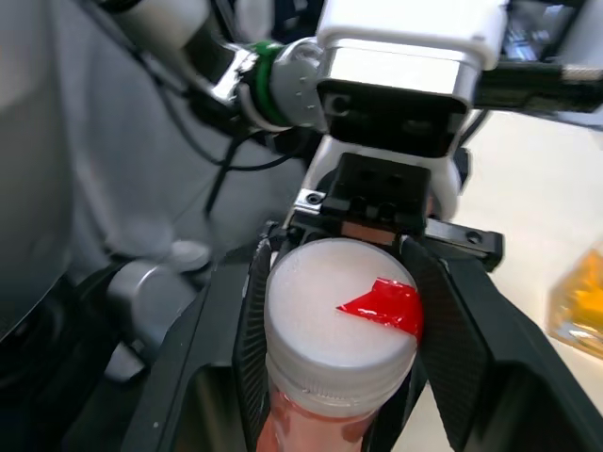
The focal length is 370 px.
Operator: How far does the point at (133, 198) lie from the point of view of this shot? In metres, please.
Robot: It's roughly 0.899 metres from the lens.
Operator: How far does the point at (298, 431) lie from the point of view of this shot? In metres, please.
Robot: Roughly 0.093 metres from the viewpoint.
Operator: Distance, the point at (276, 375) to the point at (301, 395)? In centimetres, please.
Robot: About 0.7 centimetres, straight-line.
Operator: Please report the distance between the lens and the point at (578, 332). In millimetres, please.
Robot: That's 292 millimetres.
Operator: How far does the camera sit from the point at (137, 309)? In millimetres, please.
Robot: Roughly 408 millimetres from the viewpoint.
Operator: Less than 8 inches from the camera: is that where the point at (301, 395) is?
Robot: yes
